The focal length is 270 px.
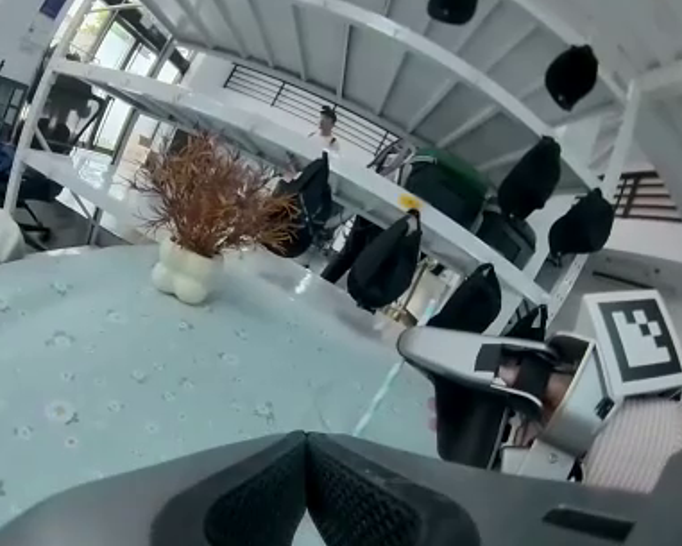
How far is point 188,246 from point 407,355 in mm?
320

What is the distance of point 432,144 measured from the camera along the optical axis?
3.998ft

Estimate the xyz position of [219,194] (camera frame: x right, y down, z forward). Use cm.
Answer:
(-14.8, -10.1, 31.0)

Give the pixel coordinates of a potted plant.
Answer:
[203, 199]

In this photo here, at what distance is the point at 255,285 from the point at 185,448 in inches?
19.65

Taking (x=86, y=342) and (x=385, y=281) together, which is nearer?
(x=86, y=342)

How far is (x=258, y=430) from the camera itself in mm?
221

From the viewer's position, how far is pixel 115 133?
376.8cm

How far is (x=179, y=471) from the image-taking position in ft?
0.20

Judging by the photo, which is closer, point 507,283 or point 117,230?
point 507,283

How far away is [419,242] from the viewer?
68.5 centimetres

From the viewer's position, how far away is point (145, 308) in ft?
0.94

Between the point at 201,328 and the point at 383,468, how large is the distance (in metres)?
0.32

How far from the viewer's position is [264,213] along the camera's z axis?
37.8 centimetres

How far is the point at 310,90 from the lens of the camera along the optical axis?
115.4cm

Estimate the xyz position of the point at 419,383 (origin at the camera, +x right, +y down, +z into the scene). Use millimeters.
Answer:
(194, 260, 611)

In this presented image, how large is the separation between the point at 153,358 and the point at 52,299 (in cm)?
13.6

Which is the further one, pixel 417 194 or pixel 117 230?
pixel 117 230
